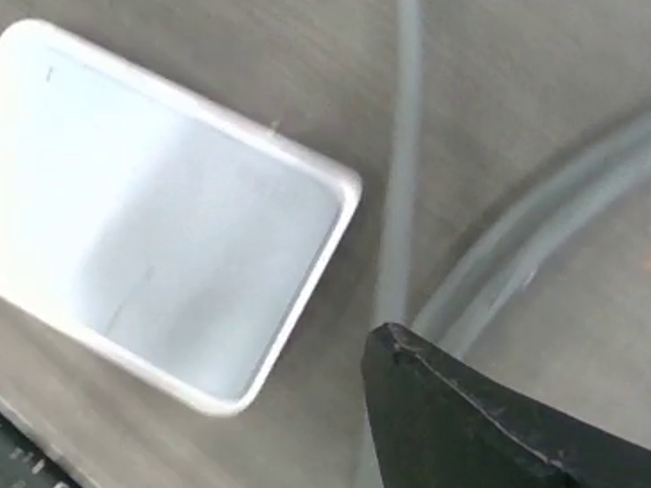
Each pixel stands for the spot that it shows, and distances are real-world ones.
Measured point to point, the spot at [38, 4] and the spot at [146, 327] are 10 centimeters apart.
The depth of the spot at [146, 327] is 20 centimeters.
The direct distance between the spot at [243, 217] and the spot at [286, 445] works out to 7 centimeters.
